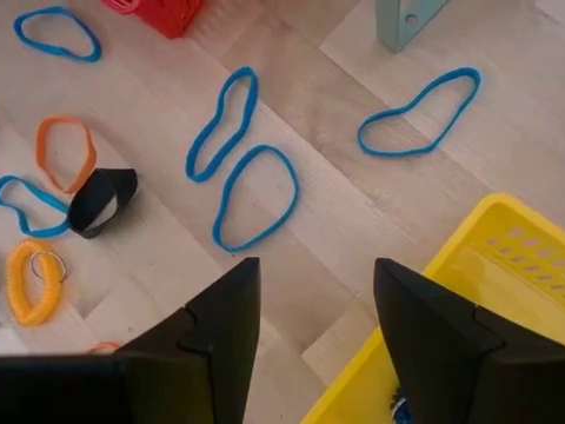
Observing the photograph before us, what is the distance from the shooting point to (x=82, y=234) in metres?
0.247

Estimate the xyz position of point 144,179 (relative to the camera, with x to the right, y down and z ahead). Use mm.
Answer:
(-92, -22, 255)

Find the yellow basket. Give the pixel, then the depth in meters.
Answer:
(524, 253), 0.172 meters

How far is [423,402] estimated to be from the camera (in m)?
0.079

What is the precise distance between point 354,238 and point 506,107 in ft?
0.362

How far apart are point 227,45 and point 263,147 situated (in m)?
0.076

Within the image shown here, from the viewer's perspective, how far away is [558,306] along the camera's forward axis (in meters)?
0.189

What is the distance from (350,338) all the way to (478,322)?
6.09 inches

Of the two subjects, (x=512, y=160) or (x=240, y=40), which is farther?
(x=240, y=40)

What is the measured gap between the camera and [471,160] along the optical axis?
8.20 inches

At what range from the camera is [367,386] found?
0.673 feet

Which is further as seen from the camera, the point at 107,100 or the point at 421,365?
the point at 107,100

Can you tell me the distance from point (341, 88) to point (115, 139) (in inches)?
6.17

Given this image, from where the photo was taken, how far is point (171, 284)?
243 mm

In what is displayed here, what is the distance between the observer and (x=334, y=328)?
216mm

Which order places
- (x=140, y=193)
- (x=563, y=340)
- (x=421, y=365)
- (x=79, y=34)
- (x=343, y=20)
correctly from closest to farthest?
(x=421, y=365) → (x=563, y=340) → (x=343, y=20) → (x=140, y=193) → (x=79, y=34)

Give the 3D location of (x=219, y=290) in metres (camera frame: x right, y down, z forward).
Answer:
(-0.013, 0.017, 0.082)

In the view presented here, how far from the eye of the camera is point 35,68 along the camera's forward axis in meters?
0.287
